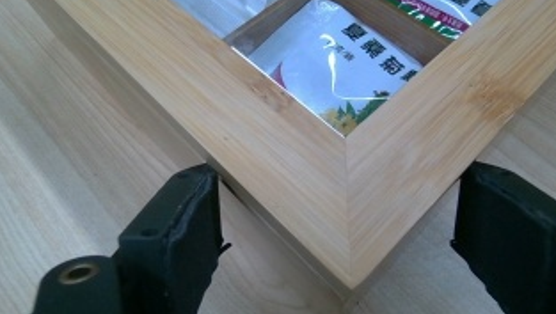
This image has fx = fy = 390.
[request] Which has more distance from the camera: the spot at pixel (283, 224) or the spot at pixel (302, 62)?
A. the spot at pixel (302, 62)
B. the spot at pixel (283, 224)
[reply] A
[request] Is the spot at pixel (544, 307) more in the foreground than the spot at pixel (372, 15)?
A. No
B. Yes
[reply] B
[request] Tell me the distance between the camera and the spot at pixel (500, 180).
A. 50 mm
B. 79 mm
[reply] B
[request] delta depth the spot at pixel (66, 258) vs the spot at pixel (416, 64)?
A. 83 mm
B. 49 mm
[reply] B
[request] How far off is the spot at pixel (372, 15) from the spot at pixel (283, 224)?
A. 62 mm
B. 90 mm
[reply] B
